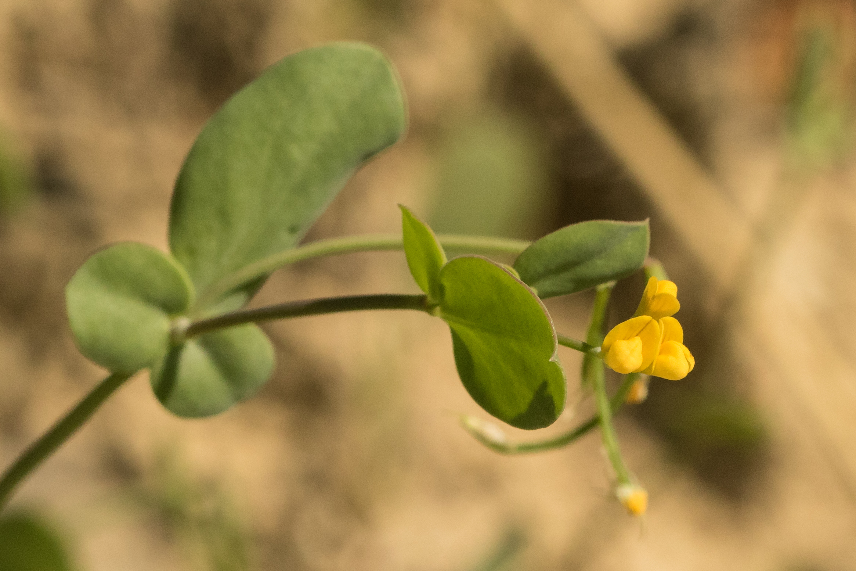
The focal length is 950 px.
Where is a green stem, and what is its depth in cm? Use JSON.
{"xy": [352, 247], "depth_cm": 8.0}
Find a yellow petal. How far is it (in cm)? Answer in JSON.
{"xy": [639, 331], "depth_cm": 6.5}
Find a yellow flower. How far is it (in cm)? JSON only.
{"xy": [650, 336], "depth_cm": 6.5}
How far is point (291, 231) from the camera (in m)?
0.092
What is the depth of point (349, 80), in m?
0.088
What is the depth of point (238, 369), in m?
0.092
